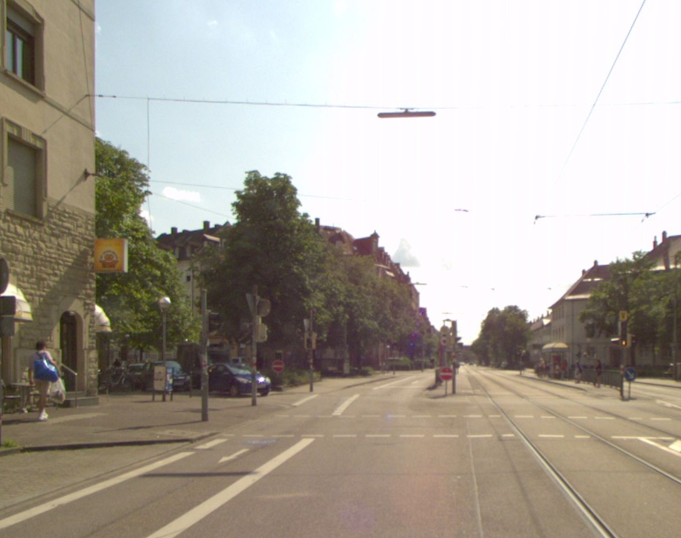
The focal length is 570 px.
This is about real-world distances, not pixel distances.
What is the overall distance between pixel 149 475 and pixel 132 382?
19777 mm

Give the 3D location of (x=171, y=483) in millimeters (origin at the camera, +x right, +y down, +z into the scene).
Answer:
(-2411, 3125, 8170)

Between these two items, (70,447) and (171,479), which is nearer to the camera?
(171,479)

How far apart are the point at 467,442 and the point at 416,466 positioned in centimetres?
275

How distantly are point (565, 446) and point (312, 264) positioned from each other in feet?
93.3

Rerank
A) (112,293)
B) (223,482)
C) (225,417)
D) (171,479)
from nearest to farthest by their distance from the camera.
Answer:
(223,482) → (171,479) → (225,417) → (112,293)

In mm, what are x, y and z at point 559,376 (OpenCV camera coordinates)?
(17823, 8580, 43314)

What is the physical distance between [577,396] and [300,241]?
19927 mm

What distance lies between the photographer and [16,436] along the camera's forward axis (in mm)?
11822

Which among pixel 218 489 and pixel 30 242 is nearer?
pixel 218 489

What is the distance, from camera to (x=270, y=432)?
1354cm

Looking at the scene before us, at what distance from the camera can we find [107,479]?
8672mm

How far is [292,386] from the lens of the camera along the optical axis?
31474mm

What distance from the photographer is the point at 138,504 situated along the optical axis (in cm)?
704

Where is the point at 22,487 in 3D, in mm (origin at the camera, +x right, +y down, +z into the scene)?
(-4349, 3049, 8037)

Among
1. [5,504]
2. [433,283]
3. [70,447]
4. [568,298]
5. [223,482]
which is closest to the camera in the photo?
[5,504]

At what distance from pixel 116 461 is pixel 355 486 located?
4.84m

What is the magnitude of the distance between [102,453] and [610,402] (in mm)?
18485

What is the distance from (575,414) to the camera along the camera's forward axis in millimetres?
16230

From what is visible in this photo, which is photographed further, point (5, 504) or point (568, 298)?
point (568, 298)

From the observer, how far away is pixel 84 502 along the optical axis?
721 cm

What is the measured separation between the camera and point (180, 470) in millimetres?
9208

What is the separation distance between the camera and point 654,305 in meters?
55.0
